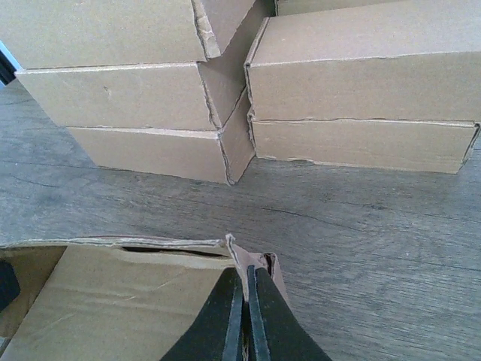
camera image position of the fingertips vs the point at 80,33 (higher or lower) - lower
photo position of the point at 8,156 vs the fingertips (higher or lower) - higher
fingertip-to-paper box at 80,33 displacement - 4.7 inches to the left, 3.1 inches up, 6.4 inches forward
